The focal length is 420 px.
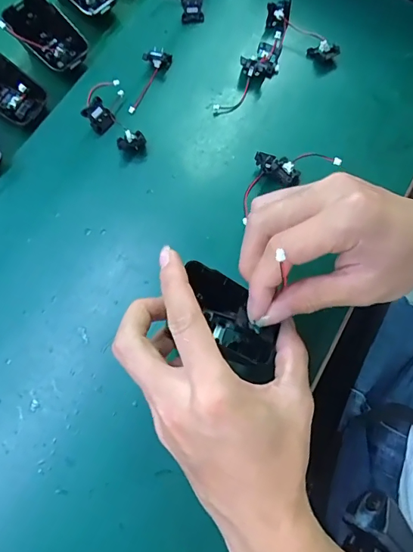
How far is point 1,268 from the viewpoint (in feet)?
1.077

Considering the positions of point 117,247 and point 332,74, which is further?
point 332,74

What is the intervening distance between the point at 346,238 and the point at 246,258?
0.189 feet

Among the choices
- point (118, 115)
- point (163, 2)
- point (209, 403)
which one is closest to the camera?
point (209, 403)

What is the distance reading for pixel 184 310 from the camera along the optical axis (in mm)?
220

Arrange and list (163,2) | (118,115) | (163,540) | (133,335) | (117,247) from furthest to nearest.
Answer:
1. (163,2)
2. (118,115)
3. (117,247)
4. (163,540)
5. (133,335)

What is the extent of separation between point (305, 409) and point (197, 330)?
0.244 ft

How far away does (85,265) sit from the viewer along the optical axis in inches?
12.86

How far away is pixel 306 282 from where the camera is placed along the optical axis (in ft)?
0.781

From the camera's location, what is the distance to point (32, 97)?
1.231 ft

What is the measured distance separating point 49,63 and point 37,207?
13.7cm

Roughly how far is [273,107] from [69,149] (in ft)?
0.606

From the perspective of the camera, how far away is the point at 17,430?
292 mm

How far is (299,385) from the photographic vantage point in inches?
9.39

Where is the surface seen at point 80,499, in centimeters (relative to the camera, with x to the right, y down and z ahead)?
(-8.2, 14.5, 28.1)

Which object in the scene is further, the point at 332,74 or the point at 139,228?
the point at 332,74

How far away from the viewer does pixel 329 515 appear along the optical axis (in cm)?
36.9

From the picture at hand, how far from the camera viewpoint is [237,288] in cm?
26.4

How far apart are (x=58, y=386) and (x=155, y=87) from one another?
26.8 centimetres

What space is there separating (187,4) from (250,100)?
111 mm

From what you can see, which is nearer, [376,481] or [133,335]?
[133,335]

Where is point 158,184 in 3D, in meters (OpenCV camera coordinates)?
(-0.040, -0.076, 0.348)

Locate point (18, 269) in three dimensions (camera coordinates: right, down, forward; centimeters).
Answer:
(-14.4, -0.5, 32.7)
